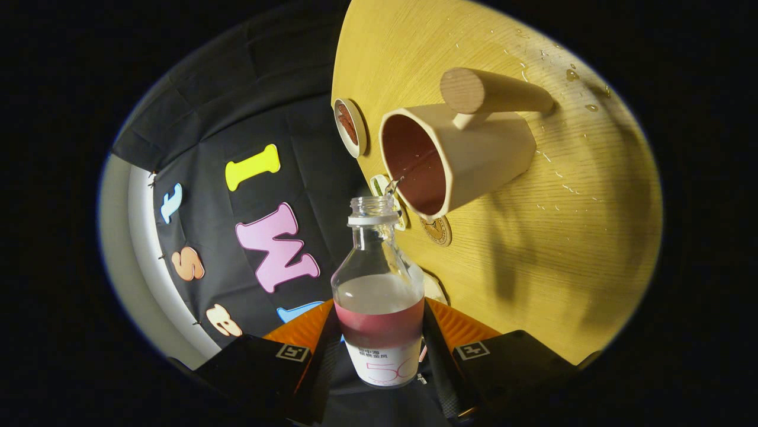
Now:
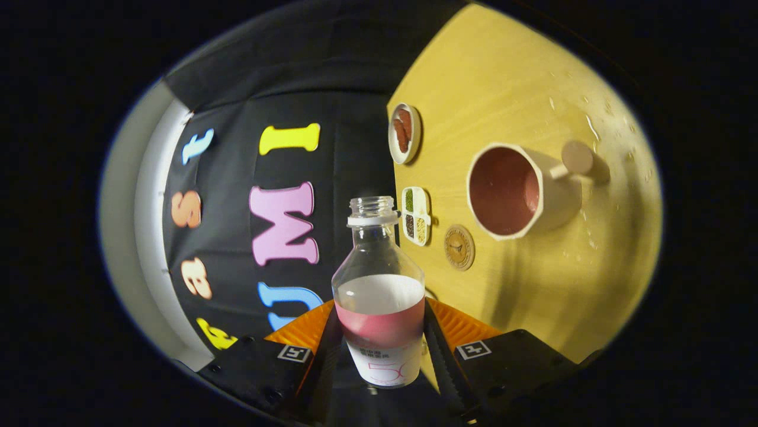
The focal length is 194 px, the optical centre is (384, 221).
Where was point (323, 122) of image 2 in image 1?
[277, 141]
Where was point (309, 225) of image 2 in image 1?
[300, 243]
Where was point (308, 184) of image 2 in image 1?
[284, 204]
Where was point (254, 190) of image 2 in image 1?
[239, 226]
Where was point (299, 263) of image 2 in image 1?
[304, 280]
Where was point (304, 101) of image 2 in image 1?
[252, 126]
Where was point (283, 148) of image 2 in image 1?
[250, 178]
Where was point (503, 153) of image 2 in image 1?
[404, 119]
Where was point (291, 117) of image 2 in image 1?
[246, 146]
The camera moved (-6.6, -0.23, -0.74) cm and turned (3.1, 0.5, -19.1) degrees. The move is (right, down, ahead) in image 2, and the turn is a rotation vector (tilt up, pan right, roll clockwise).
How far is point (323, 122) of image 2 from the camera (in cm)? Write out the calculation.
Same point in image 1: (277, 141)
Lens distortion: too large to triangulate
Depth by eye ≈ 75.5 cm
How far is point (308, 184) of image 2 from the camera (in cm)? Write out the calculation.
Same point in image 1: (284, 204)
Lens distortion: too large to triangulate
Depth by eye ≈ 71.5 cm
